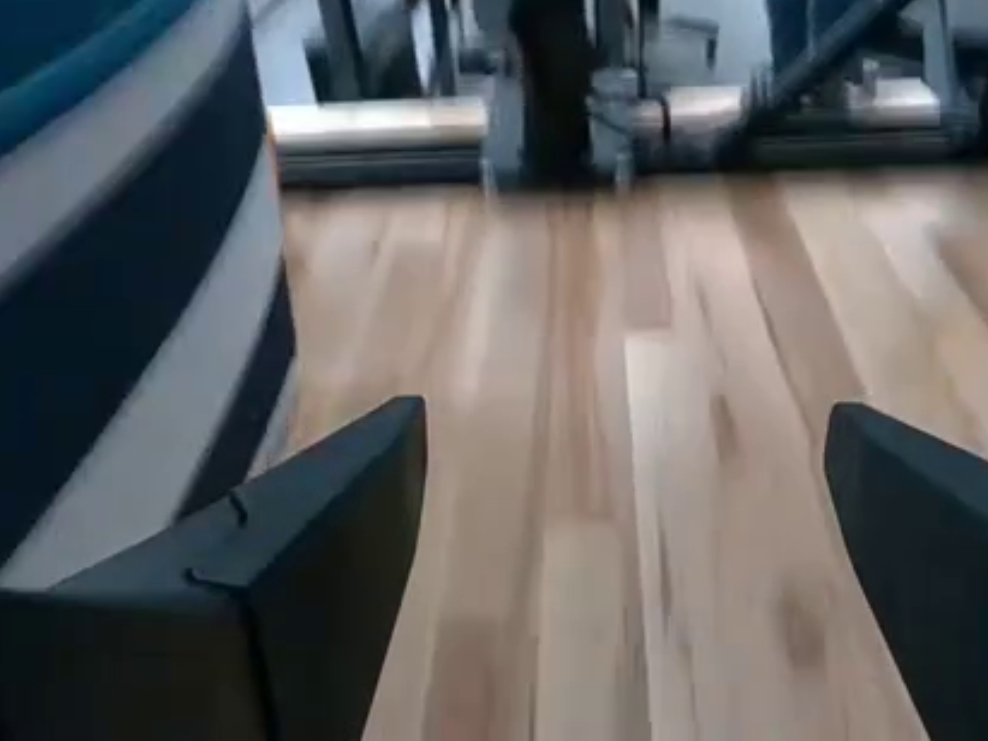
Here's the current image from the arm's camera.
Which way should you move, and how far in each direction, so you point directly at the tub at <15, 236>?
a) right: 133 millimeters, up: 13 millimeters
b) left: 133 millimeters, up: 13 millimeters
b
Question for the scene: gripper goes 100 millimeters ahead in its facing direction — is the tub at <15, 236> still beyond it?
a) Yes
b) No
b
